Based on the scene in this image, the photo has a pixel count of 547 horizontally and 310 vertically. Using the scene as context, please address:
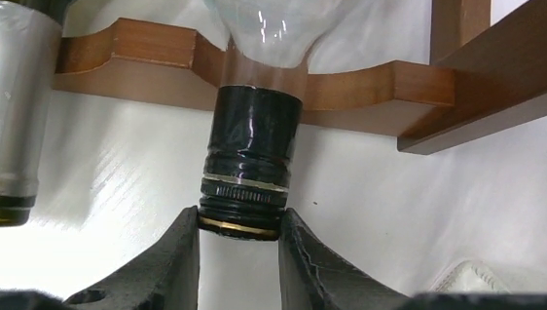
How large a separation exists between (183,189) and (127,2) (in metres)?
0.085

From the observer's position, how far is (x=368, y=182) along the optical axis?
18.6 centimetres

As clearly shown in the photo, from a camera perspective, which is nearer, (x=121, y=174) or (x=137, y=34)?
(x=137, y=34)

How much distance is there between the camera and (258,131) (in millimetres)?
136

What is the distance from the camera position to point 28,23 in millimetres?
126

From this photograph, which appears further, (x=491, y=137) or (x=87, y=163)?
(x=491, y=137)

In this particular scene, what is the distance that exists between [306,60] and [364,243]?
3.29 inches

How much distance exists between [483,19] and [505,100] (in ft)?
0.148

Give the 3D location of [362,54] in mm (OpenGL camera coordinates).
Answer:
(40, 46, -196)

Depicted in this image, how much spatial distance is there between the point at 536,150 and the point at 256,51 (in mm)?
148

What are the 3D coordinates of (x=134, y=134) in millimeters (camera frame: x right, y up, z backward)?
(-58, 9, -171)

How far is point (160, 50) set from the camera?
136mm

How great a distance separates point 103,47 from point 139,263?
0.083m

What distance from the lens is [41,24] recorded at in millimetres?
128

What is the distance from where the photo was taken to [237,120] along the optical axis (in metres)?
0.136

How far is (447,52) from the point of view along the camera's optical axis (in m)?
0.162

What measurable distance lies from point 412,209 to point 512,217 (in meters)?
0.048

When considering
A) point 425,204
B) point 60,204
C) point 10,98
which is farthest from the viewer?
point 425,204

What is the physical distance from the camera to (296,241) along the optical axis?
10.8 cm

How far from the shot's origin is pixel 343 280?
83 millimetres

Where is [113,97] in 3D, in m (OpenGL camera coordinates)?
(-0.064, 0.023, -0.165)

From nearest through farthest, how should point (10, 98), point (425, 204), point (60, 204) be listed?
point (10, 98) → point (60, 204) → point (425, 204)
